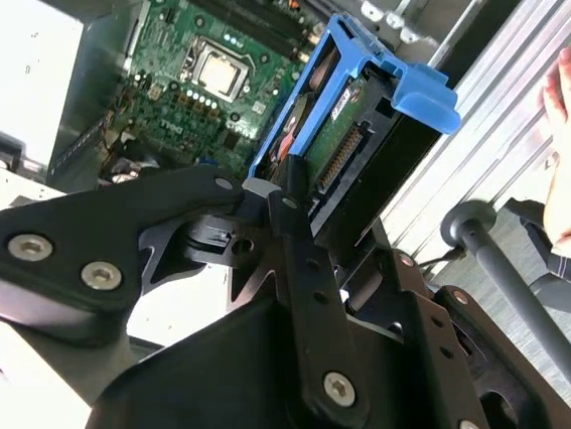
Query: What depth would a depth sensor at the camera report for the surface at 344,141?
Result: 12.8 centimetres.
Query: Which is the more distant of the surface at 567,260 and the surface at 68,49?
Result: The surface at 567,260.
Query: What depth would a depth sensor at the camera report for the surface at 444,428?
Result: 6.7 centimetres.
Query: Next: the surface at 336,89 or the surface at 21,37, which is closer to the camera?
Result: The surface at 336,89.
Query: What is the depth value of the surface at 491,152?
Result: 51.8 centimetres.
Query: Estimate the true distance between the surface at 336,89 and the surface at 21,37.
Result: 26.6 centimetres.
